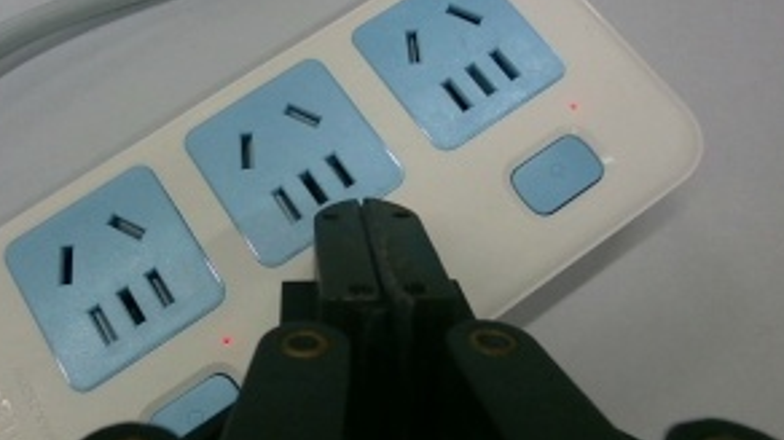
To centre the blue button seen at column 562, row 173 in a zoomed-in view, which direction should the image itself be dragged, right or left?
Left.
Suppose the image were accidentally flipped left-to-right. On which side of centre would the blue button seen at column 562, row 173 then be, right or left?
Left.
